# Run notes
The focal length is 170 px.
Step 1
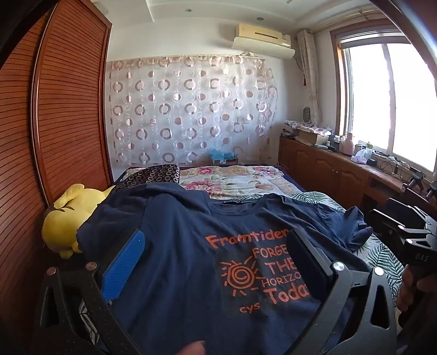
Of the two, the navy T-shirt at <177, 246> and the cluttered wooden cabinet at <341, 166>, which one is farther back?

Probably the cluttered wooden cabinet.

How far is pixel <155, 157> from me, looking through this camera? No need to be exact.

The depth is 2.1 m.

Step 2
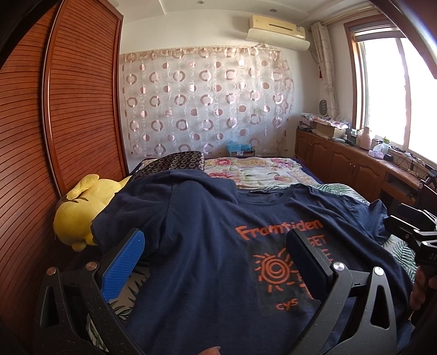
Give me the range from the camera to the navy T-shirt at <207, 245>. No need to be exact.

I'd estimate 0.3 m.

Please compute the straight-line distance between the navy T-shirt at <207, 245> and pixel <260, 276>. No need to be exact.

It's about 0.1 m.

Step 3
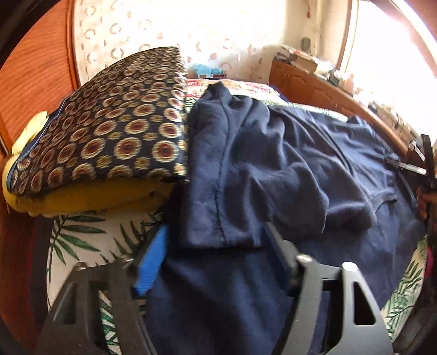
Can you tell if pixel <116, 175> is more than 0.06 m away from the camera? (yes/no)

yes

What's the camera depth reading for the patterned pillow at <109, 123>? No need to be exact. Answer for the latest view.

Roughly 0.1 m from the viewpoint.

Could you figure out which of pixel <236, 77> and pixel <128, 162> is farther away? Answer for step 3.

It would be pixel <236, 77>.

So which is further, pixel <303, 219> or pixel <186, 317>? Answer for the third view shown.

pixel <303, 219>

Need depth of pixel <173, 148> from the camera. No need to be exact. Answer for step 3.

I'd estimate 0.1 m.

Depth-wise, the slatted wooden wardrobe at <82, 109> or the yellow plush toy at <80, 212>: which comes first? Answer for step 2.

The yellow plush toy is closest.

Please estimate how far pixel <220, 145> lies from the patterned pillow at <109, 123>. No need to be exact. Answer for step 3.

~0.1 m

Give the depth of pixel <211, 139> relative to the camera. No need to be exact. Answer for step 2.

It's roughly 2.1 m from the lens.

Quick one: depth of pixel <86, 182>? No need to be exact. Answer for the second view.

Roughly 0.6 m from the viewpoint.

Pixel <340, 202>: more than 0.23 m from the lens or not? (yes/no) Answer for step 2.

yes

